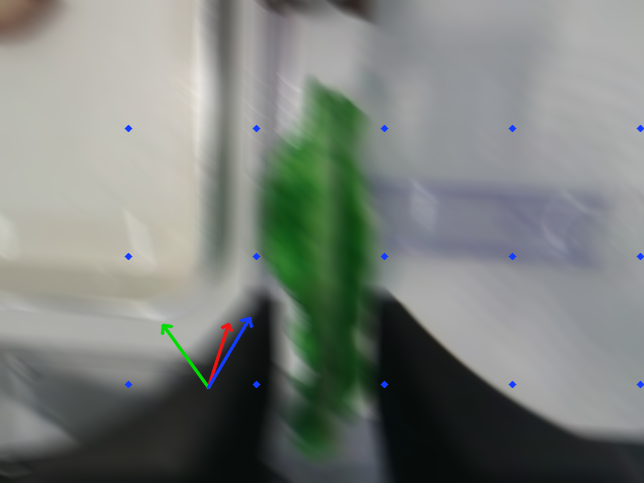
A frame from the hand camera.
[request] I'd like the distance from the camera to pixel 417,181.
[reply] Roughly 9.3 inches from the viewpoint.
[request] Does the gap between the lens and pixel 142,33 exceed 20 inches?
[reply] No.
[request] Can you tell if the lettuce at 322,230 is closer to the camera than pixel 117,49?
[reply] Yes.
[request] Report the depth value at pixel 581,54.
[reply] It's about 8.6 inches away.
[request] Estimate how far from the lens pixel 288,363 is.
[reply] The camera is 10.6 inches from pixel 288,363.
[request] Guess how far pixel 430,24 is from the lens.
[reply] Close to 8.5 inches.
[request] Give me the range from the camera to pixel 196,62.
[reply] About 8.8 inches from the camera.
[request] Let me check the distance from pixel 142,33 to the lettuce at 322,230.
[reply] approx 6.1 inches
